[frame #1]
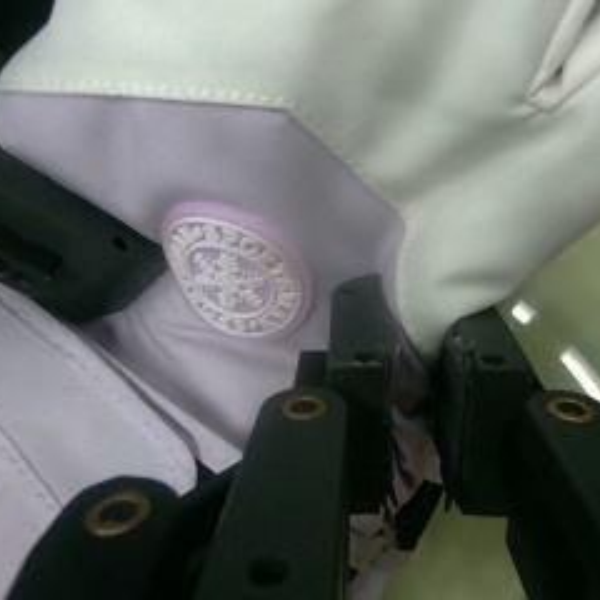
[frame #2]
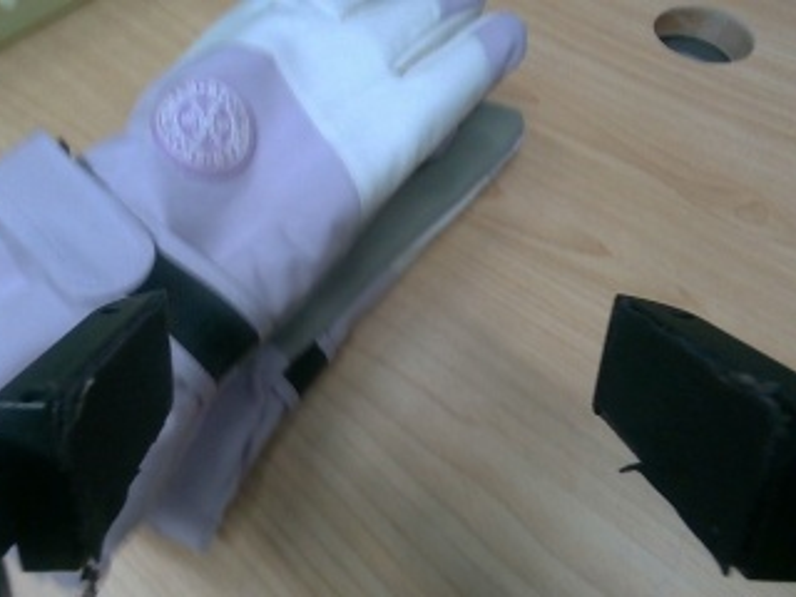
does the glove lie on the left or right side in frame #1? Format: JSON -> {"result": "right"}
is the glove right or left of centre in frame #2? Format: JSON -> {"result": "left"}
